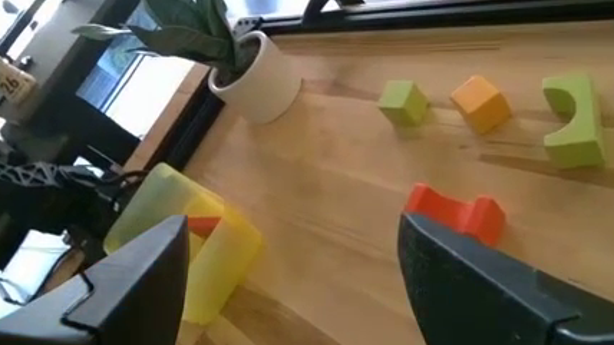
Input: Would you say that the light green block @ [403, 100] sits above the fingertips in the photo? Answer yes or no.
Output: Yes.
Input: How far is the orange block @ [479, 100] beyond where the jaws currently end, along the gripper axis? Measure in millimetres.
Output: About 259 millimetres along the axis.
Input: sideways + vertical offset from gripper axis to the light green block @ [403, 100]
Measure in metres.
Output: It's 0.124 metres to the right and 0.047 metres down in the gripper's frame.
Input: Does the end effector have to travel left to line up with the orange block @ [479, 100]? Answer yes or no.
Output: No.
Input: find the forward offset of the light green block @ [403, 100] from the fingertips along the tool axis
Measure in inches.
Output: 12.3 inches.
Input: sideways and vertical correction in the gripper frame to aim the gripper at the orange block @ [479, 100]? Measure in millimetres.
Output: Aligning the claw with the orange block @ [479, 100] in the gripper's frame takes 166 millimetres to the right and 34 millimetres down.
